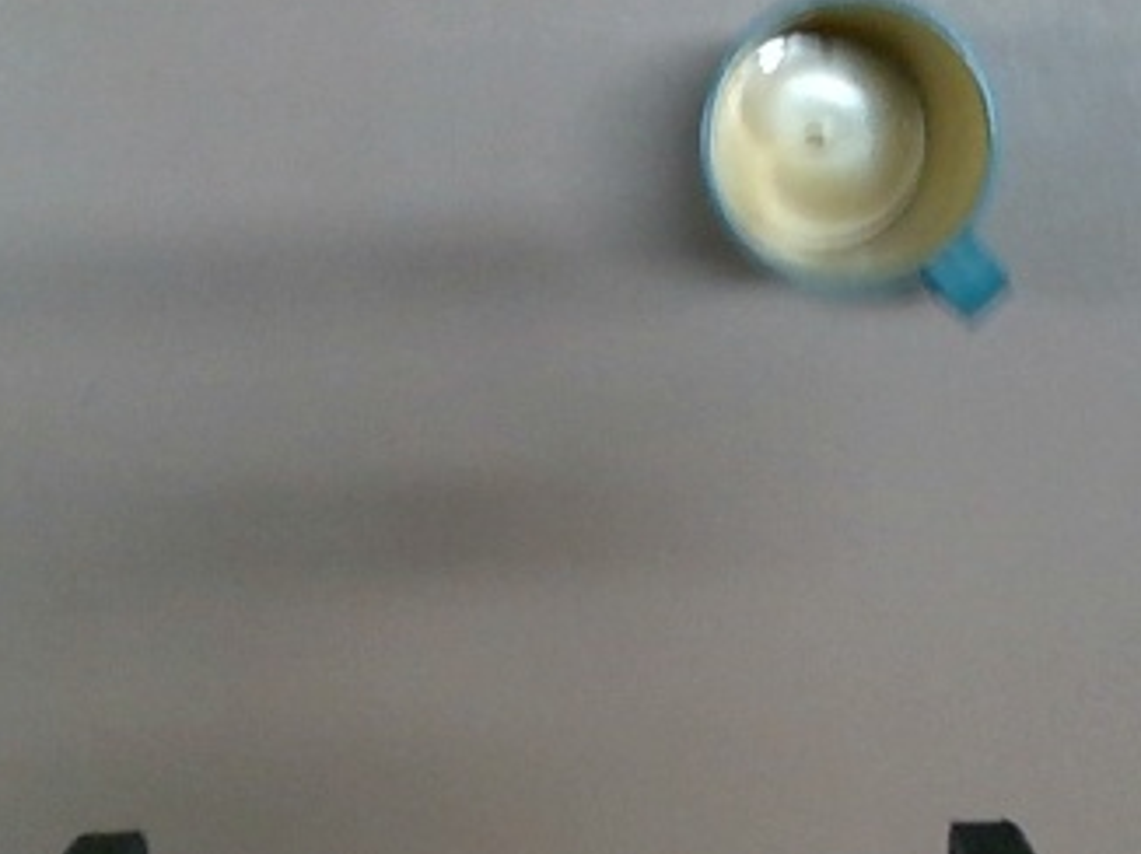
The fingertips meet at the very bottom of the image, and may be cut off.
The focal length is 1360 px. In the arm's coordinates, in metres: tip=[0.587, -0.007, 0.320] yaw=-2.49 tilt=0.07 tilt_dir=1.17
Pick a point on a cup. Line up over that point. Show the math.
Cup: at (852, 110)
Where the gripper would land: (664, 382)
Gap right in the image ≈ 0.065 m
Gap up in the image ≈ 0.094 m
Image right, in the arm's axes = (cos(yaw), sin(yaw)) = (cos(-2.49), sin(-2.49)) = (-0.795, -0.606)
Image up, in the arm's axes = (-sin(yaw), cos(yaw)) = (0.606, -0.795)
Move = gap right × image right + gap up × image up = 0.065 × (-0.795, -0.606) + 0.094 × (0.606, -0.795) = (0.005, -0.114) m
Target = tip + move = (0.587, -0.007) + (0.005, -0.114) = (0.592, -0.121) m
Length of the move = √(0.005² + (-0.114)²) = 0.114 m
Lined up to begin with (within 0.02 m)? 0.114 ≥ 0.02, so no
